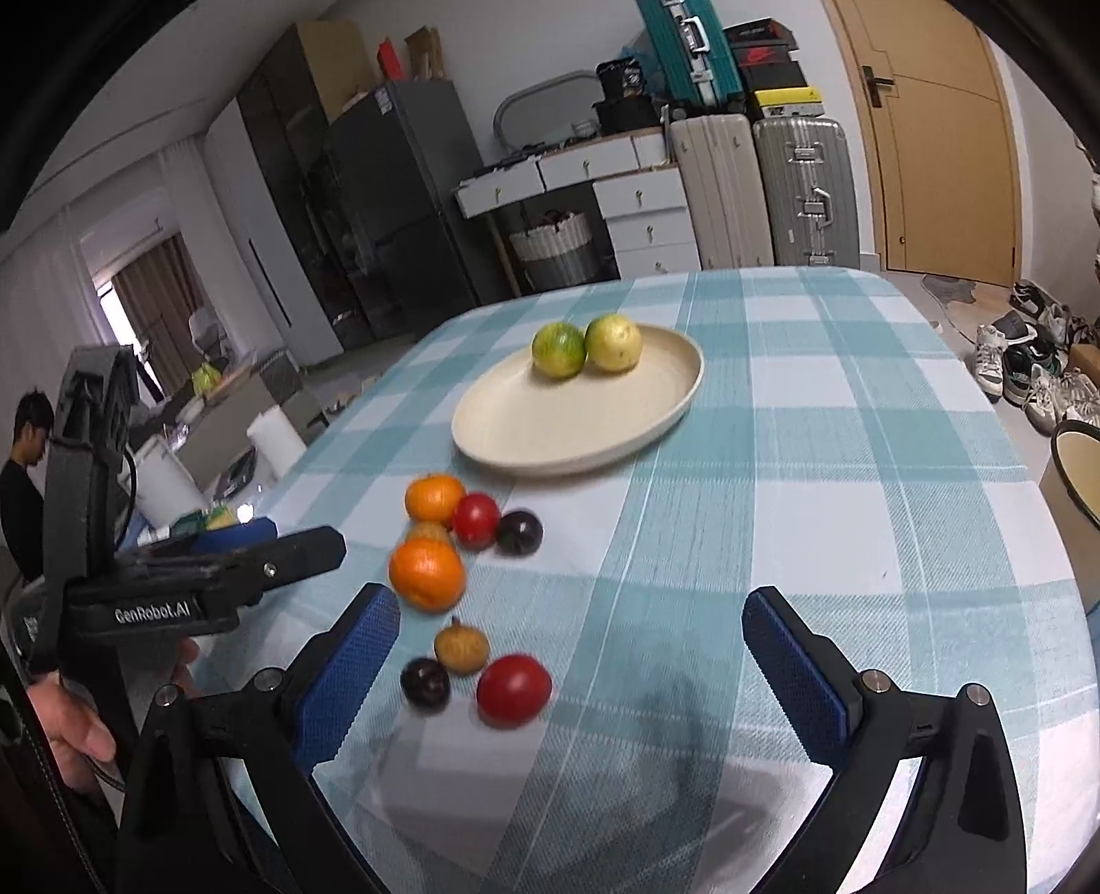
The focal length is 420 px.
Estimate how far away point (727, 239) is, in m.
1.284
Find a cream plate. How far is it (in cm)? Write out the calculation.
Location: (551, 420)
Opposite edges: (451, 431), (700, 381)
Apparent size = √((700 - 451)² + (431 - 381)²) = 254 px
Real size ≈ 17.5 cm
Distance from the camera = focal length · real size / apparent size = 420 · 17.5 / 254 = 28.9 cm
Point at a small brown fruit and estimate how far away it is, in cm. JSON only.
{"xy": [463, 645], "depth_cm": 16.3}
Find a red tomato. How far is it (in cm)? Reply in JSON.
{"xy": [514, 690], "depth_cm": 13.8}
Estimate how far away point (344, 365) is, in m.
2.389
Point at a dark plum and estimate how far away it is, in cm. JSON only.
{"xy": [425, 685], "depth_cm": 15.0}
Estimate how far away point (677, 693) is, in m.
0.139
